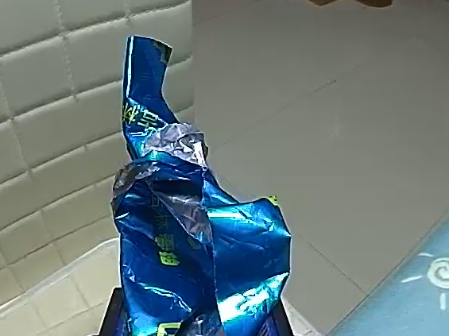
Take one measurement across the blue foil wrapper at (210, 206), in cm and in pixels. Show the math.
Actual size ≈ 3.8 cm
Edges: (114, 217), (269, 200)
Apparent size = √((269 - 114)² + (217 - 200)²) = 156 px
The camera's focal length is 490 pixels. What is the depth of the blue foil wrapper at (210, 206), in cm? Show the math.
Distance from the camera = focal length × actual size / apparent size = 490 × 3.8 / 156 = 11.9 cm
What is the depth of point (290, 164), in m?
1.383
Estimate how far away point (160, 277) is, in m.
0.111
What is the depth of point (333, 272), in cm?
115.0
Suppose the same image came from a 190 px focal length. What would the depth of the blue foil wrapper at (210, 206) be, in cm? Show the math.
Distance from the camera = focal length × actual size / apparent size = 190 × 3.8 / 156 = 4.6 cm
